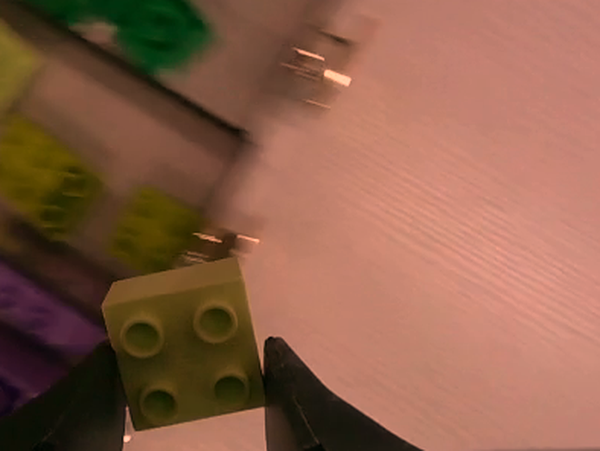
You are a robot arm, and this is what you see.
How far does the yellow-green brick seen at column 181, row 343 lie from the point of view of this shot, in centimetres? 13 centimetres
